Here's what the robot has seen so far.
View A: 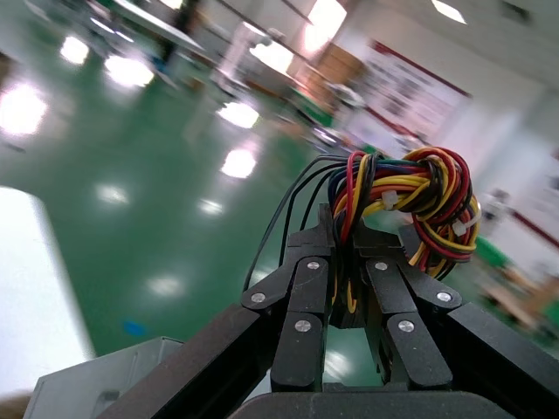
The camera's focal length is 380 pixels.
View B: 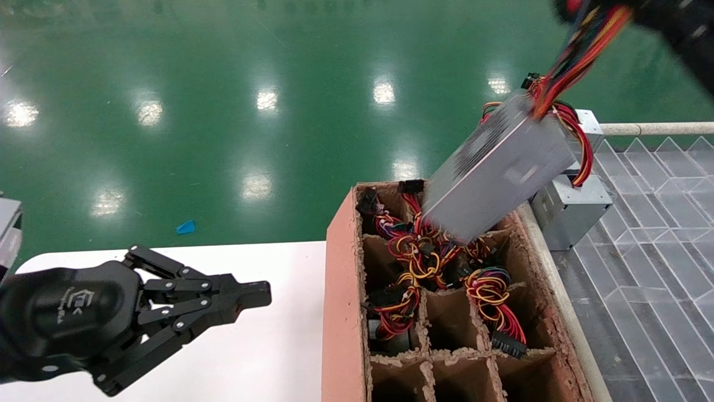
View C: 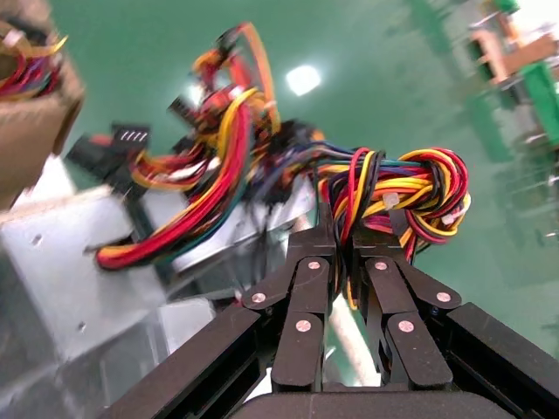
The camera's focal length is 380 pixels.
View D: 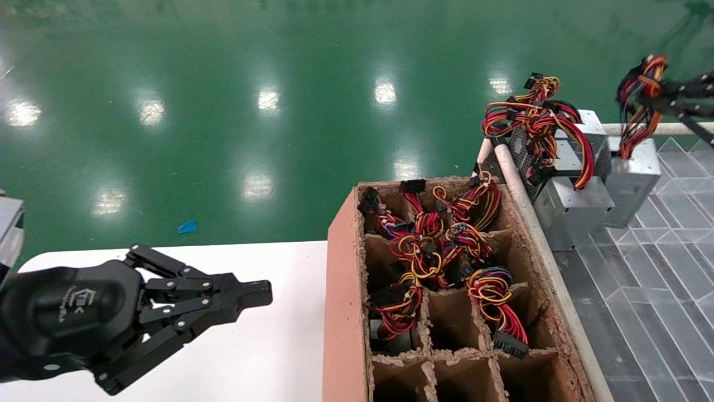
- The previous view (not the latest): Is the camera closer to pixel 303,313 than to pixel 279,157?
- Yes.
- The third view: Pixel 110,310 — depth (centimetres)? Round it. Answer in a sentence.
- Pixel 110,310 is at a depth of 23 cm.
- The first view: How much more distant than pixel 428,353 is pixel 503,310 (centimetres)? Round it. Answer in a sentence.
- How much farther pixel 503,310 is than pixel 428,353 from the camera: 380 cm.
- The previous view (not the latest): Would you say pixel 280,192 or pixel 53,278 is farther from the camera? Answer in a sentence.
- In terms of distance to the camera, between pixel 280,192 and pixel 53,278 the larger belongs to pixel 280,192.
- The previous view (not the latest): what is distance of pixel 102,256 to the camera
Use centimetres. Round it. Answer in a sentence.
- The distance from the camera to pixel 102,256 is 23 cm.
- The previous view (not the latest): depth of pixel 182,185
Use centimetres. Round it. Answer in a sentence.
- The range from the camera to pixel 182,185 is 26 cm.
